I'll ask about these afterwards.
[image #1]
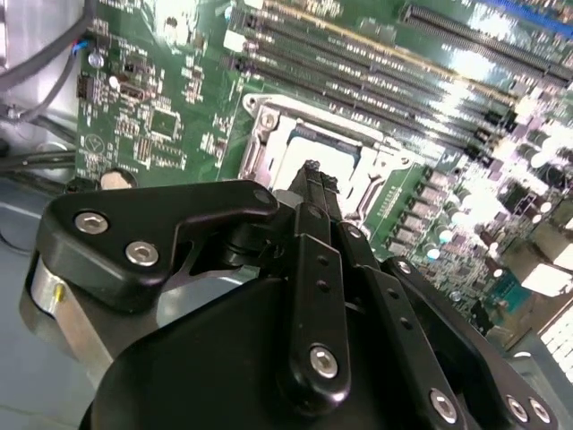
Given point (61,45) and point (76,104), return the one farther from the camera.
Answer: point (76,104)
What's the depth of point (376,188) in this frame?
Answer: 212 mm
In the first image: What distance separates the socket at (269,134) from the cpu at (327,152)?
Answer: 34 mm
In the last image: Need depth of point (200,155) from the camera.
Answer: 216 mm
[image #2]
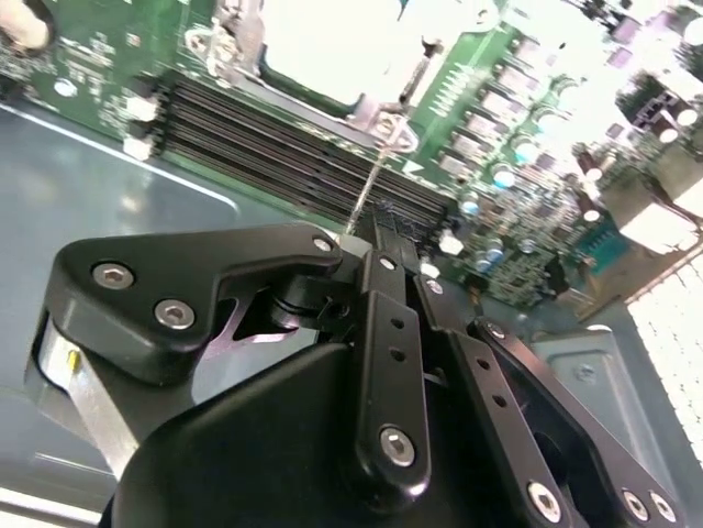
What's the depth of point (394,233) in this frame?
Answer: 145 mm
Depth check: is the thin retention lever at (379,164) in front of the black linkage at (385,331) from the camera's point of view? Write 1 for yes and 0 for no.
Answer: 0
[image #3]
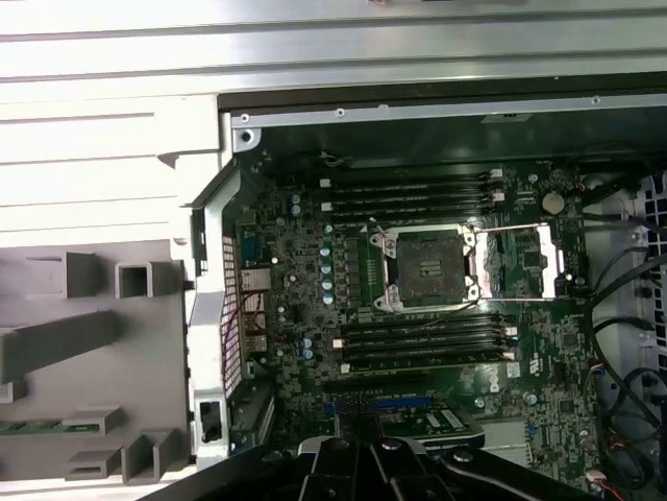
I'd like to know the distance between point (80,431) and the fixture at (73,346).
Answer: 87 mm
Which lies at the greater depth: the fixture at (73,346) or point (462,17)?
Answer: point (462,17)
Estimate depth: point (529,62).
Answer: 389 mm
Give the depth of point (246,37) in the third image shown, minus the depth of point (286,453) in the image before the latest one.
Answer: 325 mm
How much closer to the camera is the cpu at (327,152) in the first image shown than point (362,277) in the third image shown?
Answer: 161 mm
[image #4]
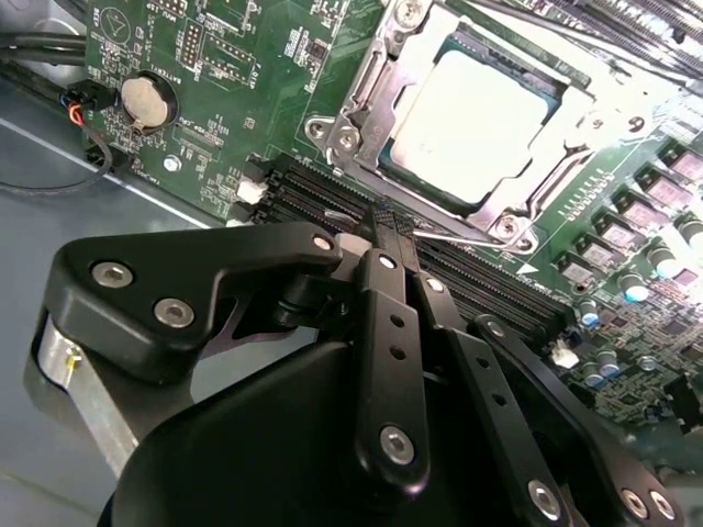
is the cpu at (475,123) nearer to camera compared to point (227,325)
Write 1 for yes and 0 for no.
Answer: 0
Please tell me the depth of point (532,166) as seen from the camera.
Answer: 151 mm
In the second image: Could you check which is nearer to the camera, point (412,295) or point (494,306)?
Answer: point (412,295)
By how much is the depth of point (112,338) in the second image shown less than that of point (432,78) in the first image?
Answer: 115 mm
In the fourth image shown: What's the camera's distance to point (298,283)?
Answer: 107 mm
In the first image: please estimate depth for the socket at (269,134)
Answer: 202 mm
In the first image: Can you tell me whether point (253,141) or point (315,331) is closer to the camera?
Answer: point (315,331)
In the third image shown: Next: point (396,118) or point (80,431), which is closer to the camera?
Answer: point (396,118)
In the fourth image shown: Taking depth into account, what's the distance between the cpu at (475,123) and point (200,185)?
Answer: 120 mm
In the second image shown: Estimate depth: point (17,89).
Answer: 196 mm
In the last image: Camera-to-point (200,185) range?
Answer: 195 mm
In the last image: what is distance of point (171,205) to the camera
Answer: 199 mm
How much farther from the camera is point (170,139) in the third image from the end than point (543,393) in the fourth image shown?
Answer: 101 mm
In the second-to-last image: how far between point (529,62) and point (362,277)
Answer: 261 mm
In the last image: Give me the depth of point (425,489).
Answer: 68 mm
